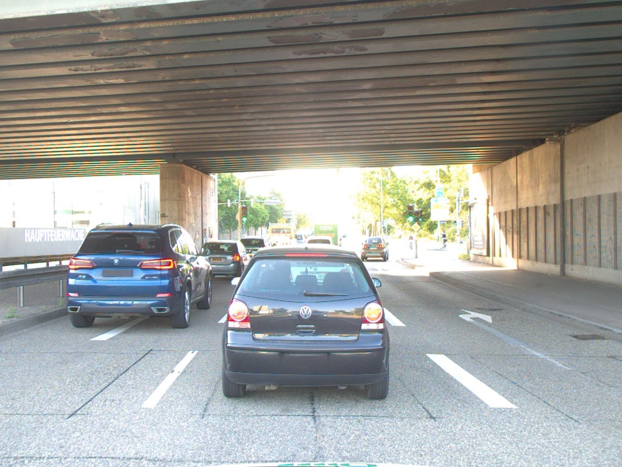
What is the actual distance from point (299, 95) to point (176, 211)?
1421cm

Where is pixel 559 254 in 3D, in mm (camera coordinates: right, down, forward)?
(8574, 676, 21857)

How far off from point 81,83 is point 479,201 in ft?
77.4

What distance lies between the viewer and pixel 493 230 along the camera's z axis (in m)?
31.0

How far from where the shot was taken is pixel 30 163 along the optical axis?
104 feet

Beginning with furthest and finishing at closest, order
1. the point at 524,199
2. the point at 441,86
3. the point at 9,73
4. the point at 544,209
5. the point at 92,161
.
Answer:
the point at 92,161, the point at 524,199, the point at 544,209, the point at 441,86, the point at 9,73

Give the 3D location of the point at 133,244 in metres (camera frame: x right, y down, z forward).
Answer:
(-2.78, 0.17, 9.79)

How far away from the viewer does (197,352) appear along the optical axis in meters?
8.49

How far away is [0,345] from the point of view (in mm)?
8977

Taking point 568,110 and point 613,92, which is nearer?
point 613,92

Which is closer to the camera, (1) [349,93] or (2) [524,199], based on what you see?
(1) [349,93]

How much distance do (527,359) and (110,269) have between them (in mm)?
6215

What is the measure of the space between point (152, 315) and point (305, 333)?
490 centimetres

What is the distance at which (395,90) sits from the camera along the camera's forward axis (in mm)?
16289

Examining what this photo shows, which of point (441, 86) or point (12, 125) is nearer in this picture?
point (441, 86)

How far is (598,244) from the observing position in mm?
18767

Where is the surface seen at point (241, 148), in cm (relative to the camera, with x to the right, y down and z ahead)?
(-299, -345, 2677)

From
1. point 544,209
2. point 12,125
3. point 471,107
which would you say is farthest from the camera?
point 544,209

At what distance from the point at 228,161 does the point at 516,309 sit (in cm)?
2009

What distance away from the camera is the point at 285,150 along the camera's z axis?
96.4ft

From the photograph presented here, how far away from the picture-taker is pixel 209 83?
1500 centimetres

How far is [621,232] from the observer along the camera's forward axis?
56.5 feet

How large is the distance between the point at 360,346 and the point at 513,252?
23.4 meters
